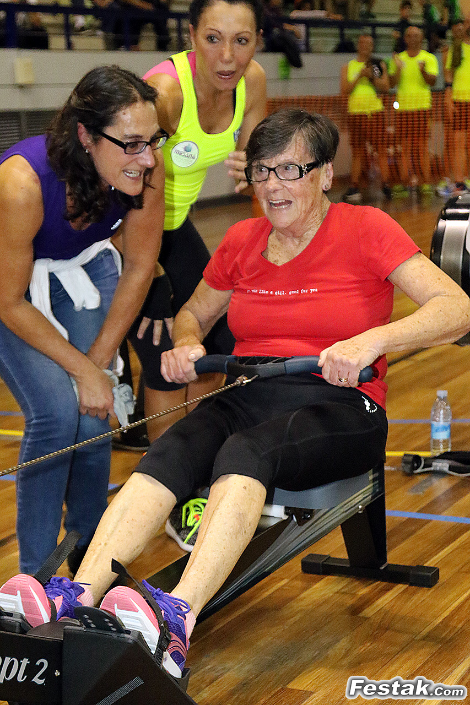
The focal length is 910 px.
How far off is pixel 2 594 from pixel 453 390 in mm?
2933

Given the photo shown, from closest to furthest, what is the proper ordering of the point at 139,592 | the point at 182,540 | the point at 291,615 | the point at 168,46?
the point at 139,592, the point at 291,615, the point at 182,540, the point at 168,46

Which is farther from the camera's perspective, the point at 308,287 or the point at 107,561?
the point at 308,287

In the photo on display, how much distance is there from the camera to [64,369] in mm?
2260

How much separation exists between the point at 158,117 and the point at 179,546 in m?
1.28

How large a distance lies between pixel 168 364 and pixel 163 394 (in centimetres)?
78

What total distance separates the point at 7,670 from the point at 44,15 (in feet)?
28.6

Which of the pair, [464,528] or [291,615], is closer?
[291,615]

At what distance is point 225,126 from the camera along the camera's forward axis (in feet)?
9.52

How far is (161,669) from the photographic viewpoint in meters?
1.45

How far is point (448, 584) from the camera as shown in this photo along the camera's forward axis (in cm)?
235

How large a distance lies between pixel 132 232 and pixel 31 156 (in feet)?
1.14

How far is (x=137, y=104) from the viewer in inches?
82.1

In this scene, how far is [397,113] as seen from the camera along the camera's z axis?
9.94 metres

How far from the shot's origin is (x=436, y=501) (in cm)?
293

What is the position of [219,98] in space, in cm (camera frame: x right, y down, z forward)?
(-5, -79, 283)

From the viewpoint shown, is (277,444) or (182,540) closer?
(277,444)

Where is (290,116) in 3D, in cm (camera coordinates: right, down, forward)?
(13, -55, 212)

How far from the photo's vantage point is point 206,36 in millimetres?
2639

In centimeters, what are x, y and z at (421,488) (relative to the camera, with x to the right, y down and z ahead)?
(62, 46, 304)

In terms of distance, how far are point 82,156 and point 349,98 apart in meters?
8.24

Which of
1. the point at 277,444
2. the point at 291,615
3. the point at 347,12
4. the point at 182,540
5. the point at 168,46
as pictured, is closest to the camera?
the point at 277,444

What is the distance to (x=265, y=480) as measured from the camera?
5.94ft
